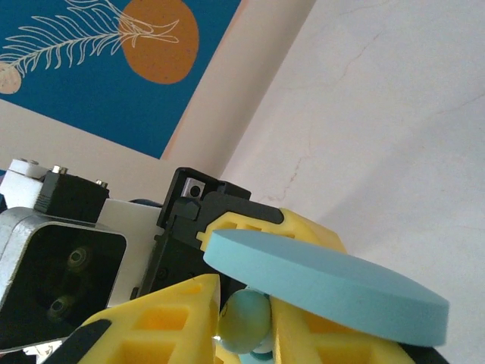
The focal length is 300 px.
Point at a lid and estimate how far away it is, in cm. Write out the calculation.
Position in the image: (326, 284)
Opposite edges: (210, 240), (447, 326)
Size in pixels = √((447 - 210)² + (326 - 240)²) = 252 px
Real size ≈ 5.3 cm
Distance from the camera = focal length · real size / size in pixels = 300 · 5.3 / 252 = 6.3 cm
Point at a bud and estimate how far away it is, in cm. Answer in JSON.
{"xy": [246, 317], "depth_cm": 8.0}
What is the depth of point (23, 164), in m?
0.122
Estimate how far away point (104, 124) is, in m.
0.590
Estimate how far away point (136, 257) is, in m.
0.145
